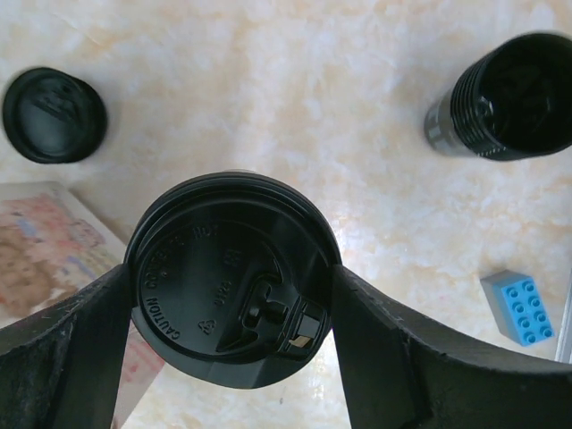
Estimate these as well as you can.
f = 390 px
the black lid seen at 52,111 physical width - 10.0 cm.
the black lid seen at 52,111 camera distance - 38.6 cm.
